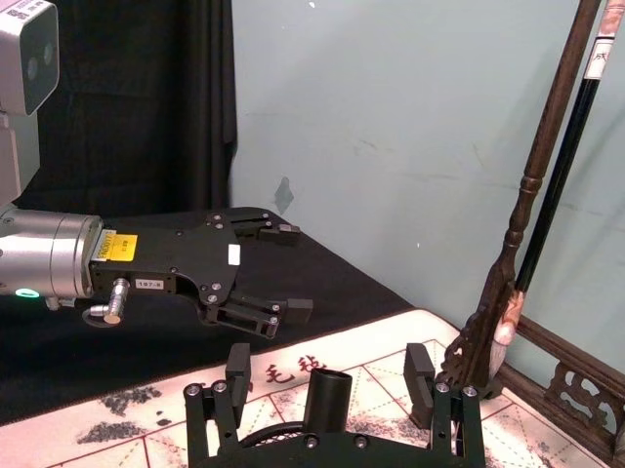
Prompt: distance camera pixel (458, 406)
Give it in inches. Use a full sentence.
Response: Relative to the camera, pixel (458, 406) sits at a depth of 5.3 inches.

Prompt: From this vantage point, how far off is pixel (487, 190)? Give it in inches. Use a full sentence.
Response: The camera is separated from pixel (487, 190) by 15.8 inches.

Prompt: Which is nearer to the camera, would you say: pixel (50, 381) or pixel (128, 277)? Use a full sentence.
Response: When pixel (50, 381) and pixel (128, 277) are compared by distance to the camera, the closer is pixel (128, 277).

Prompt: What distance is pixel (569, 308) from the camera at? Give it in inches. Use a full sentence.
Response: Along the camera's viewing axis, pixel (569, 308) is 13.6 inches out.

Prompt: How far into the scene is pixel (240, 23), counting from the camera? Give it in inches. Use a full sentence.
Response: As far as I can tell, pixel (240, 23) is 32.0 inches from the camera.

